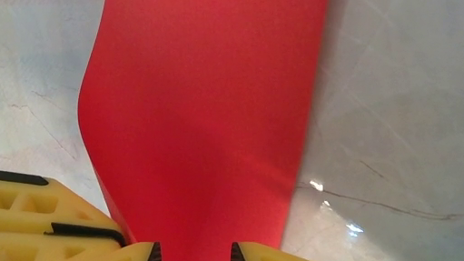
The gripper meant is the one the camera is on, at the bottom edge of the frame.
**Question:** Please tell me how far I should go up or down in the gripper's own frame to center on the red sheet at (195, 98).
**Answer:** up: 2.5 cm

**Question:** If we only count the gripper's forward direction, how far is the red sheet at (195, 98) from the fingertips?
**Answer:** 4.9 cm

